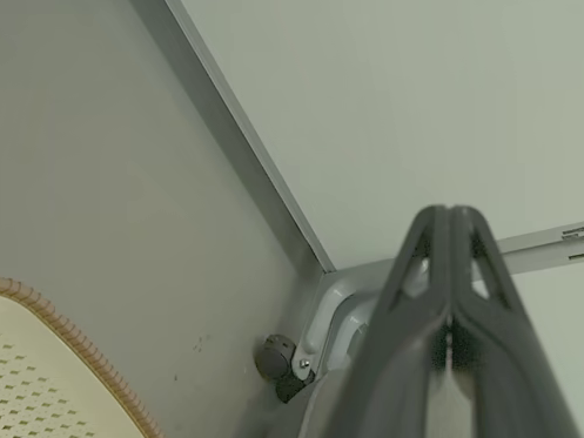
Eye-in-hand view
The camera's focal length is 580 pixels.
In camera coordinates, the spot at pixel column 283, row 202 has a depth of 94.5 centimetres.
Looking through the camera, the spot at pixel column 148, row 403 is about 71.4 centimetres away.
The spot at pixel column 181, row 295 sits 79.9 centimetres from the camera.
Comparing the spot at pixel column 11, row 398 with the spot at pixel column 140, row 180, the nearer to the camera is the spot at pixel column 11, row 398.
From the camera's viewpoint, the farther of the spot at pixel column 544, row 396 and the spot at pixel column 7, row 80 is the spot at pixel column 7, row 80.
The distance of the spot at pixel column 140, row 180 from the spot at pixel column 544, row 396 is about 75.1 centimetres.
